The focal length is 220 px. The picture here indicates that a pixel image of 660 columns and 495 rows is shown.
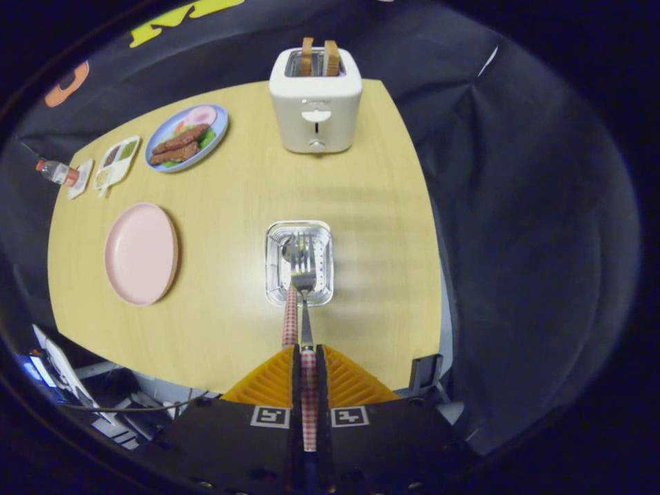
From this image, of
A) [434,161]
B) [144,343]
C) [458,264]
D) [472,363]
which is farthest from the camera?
[434,161]

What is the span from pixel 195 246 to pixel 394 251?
0.339 meters

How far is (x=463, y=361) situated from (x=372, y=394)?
647 millimetres

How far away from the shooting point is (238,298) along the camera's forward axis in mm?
325

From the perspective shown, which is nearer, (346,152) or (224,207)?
(224,207)

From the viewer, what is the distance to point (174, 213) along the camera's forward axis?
34.2cm

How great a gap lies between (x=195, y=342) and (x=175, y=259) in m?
0.172

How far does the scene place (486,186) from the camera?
597 mm

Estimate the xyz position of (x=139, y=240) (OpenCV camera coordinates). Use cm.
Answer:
(-37.5, -1.9, 31.7)

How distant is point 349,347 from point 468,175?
0.775 metres

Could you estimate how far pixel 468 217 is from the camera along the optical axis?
0.685 metres

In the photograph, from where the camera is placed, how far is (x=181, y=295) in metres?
0.317

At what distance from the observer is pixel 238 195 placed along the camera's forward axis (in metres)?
0.357

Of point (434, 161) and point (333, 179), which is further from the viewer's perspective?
point (434, 161)

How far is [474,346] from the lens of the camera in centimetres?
47.4

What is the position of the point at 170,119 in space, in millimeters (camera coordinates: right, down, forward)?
(-374, -360, 330)

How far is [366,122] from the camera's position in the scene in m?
0.407

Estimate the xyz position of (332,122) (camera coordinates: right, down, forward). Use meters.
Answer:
(0.007, -0.213, 0.281)

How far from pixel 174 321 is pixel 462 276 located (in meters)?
0.820

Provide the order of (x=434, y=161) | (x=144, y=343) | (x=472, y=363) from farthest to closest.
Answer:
(x=434, y=161) → (x=472, y=363) → (x=144, y=343)

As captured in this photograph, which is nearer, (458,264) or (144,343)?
(144,343)

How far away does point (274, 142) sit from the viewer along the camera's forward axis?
37.9 cm

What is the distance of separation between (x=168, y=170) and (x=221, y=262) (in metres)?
0.249
